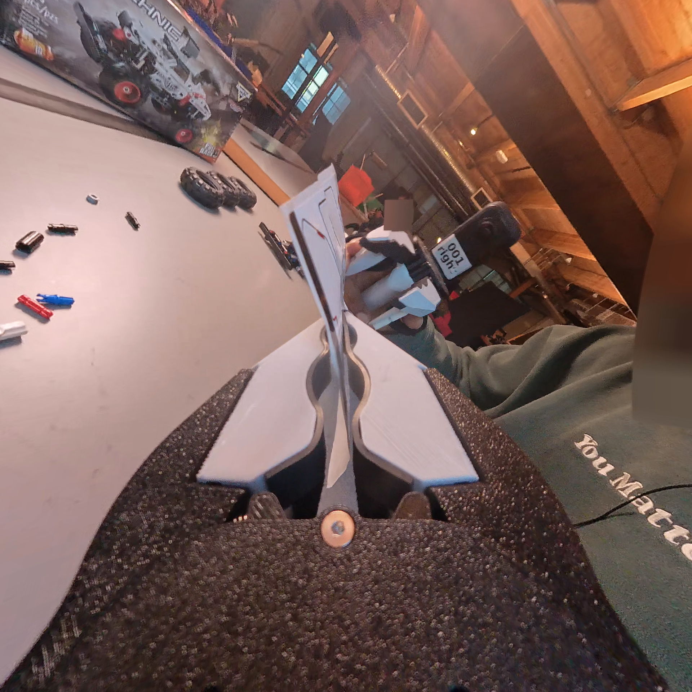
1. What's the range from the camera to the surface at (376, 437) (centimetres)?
7.4 centimetres
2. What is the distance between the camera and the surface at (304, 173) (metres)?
1.232 metres
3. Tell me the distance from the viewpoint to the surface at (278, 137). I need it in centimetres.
418.1 centimetres
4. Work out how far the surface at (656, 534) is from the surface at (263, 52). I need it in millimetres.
5214 millimetres
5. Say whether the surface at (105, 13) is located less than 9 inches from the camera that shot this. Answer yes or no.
No
